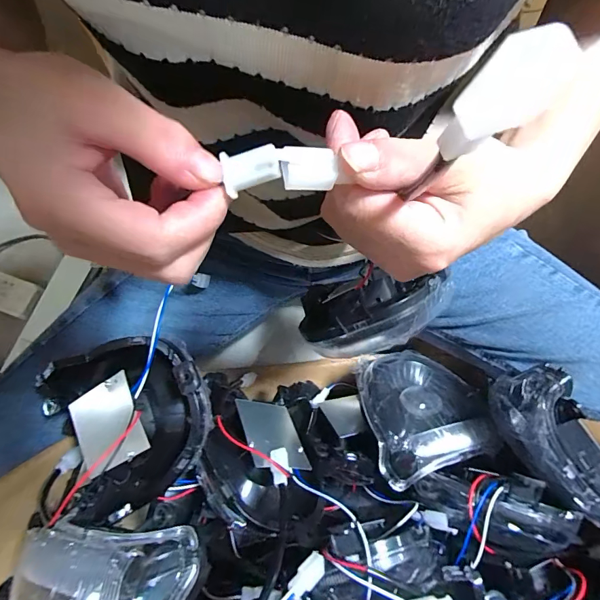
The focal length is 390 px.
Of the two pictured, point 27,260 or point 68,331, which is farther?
point 27,260

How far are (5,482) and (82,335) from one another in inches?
5.14

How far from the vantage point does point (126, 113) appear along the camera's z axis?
0.428 ft

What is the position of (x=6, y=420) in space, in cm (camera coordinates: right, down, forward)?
(-25.4, 10.4, 33.9)

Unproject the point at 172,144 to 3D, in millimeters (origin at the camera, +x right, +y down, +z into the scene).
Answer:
(-43, -52, 132)

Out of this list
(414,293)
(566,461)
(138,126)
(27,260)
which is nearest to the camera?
(138,126)

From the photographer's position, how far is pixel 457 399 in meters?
0.40

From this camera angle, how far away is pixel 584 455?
29.1 centimetres

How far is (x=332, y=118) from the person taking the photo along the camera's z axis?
0.15m

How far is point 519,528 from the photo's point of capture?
11.77 inches

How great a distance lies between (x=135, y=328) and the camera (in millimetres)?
375

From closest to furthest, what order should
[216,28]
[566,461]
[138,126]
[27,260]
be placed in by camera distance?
[138,126]
[216,28]
[566,461]
[27,260]

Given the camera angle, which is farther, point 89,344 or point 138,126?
point 89,344

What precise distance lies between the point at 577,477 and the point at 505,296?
159 mm

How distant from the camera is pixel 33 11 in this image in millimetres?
226

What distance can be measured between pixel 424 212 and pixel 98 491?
11.36 inches

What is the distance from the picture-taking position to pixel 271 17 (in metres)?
0.15

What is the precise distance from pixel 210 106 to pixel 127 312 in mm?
244

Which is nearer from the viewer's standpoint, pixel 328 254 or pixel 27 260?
pixel 328 254

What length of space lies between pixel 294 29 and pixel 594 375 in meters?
0.35

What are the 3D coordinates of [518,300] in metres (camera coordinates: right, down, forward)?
(0.206, 0.000, 0.370)

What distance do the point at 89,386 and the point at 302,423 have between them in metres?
0.20

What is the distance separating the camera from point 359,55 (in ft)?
0.51
